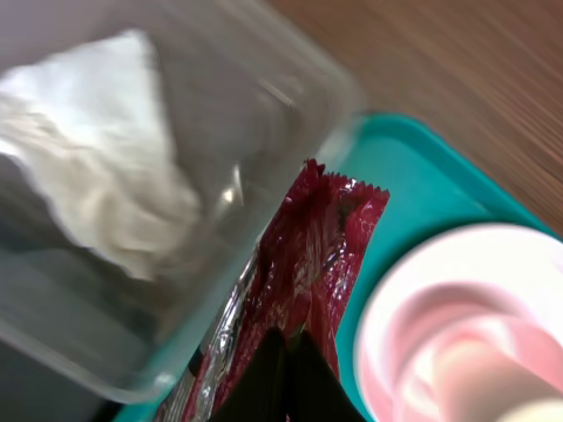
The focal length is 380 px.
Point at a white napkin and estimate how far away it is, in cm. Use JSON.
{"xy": [68, 115], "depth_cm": 21.4}
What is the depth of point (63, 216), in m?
0.241
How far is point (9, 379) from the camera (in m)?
0.283
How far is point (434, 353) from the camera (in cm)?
25.2
